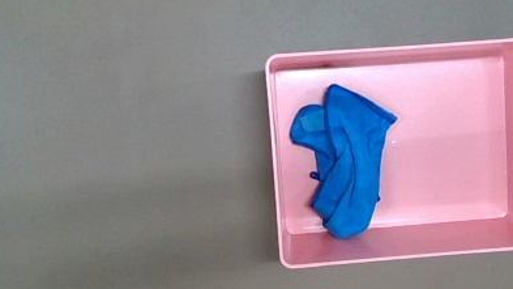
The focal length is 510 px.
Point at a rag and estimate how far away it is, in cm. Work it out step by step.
Pixel: (342, 158)
Endpoints: (322, 224), (350, 90)
Span in the image = √((350 - 322)² + (224 - 90)²) = 137 px
Real span ≈ 17.3 cm
Depth = focal length · real span / span in the image = 510 · 17.3 / 137 = 64.4 cm
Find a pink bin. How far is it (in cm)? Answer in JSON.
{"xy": [458, 139], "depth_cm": 66.2}
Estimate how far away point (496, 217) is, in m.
0.674
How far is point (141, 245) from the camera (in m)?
0.664
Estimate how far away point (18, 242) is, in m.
0.660
